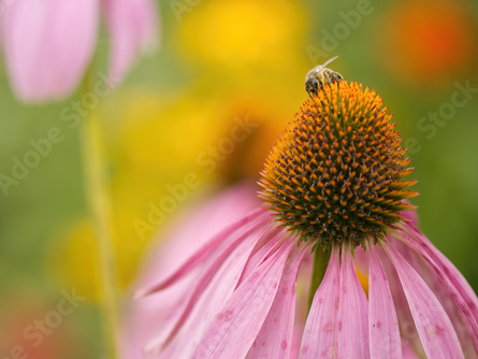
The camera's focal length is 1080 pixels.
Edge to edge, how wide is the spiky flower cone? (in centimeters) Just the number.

3.3

